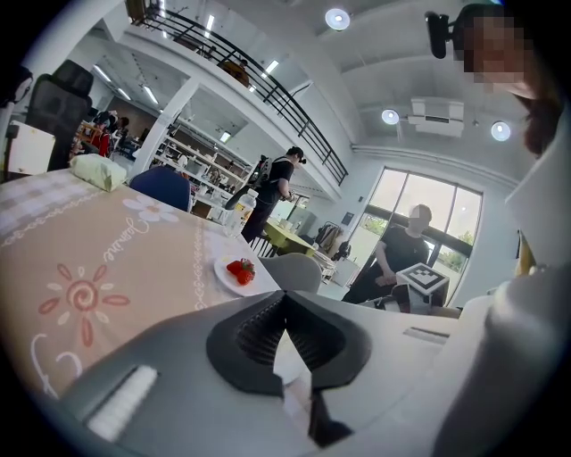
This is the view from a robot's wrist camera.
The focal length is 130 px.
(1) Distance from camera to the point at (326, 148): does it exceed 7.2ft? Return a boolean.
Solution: True
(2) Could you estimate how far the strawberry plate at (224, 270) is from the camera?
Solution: 0.9ft.
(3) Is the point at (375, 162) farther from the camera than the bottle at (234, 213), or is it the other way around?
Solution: The point at (375, 162).
